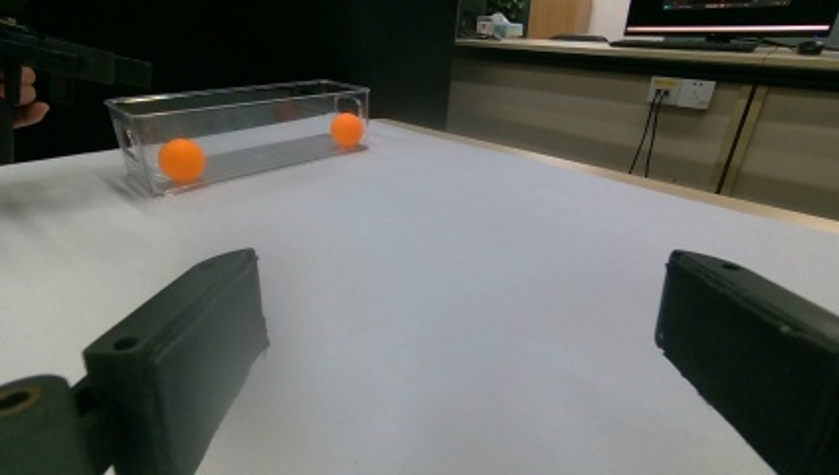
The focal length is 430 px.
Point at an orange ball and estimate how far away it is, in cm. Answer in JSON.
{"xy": [183, 159], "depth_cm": 38.5}
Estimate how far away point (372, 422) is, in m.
0.176
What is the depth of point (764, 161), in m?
1.234
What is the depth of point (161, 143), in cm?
36.9
